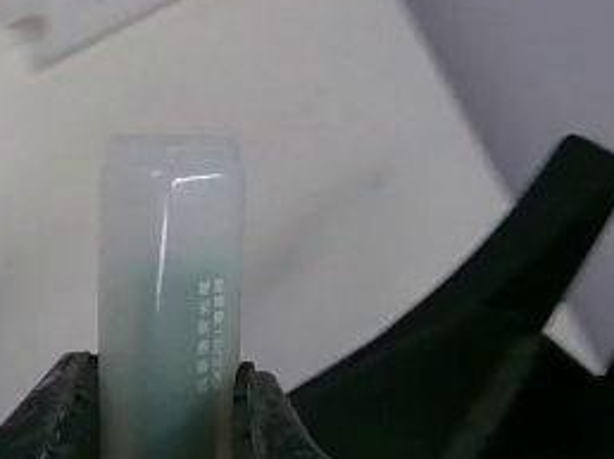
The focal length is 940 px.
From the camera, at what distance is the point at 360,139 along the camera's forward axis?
0.563m

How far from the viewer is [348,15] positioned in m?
0.599

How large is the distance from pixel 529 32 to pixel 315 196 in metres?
0.233

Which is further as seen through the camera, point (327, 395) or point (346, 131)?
point (346, 131)

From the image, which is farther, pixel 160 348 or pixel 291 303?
pixel 291 303

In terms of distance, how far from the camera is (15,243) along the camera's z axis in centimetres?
37.3

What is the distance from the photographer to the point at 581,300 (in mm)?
713

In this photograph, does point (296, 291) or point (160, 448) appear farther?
point (296, 291)

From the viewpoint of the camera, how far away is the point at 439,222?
591 millimetres

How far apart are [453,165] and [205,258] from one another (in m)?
0.505

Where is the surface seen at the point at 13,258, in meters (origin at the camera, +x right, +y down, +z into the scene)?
(-0.119, 0.012, 0.370)

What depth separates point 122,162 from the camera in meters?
0.131

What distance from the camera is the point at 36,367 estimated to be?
1.184 feet

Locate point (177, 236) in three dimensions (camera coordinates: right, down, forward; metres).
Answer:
(-0.018, 0.001, 0.130)

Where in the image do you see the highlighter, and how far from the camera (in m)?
(170, 391), 0.132 m

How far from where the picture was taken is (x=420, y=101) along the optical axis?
623 millimetres

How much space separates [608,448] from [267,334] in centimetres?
24.4

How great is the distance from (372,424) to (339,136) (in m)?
0.335
